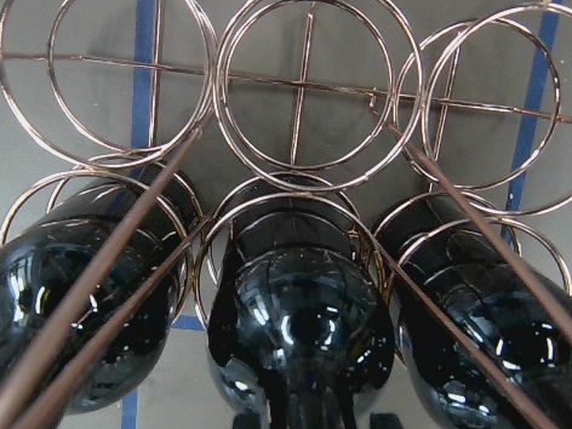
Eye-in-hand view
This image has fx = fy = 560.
(1) Give the 3D distance separating the spot at 358,387 and the spot at 362,336. Give it in meters.
Solution: 0.017 meters
(2) How far into the scene is the spot at 339,278, counting from the camera?
1: 0.198 meters 2: 0.414 meters
Solution: 1
(3) Would the spot at 362,336 be farther from the viewpoint than the spot at 448,146?
1: No 2: Yes
Solution: 1
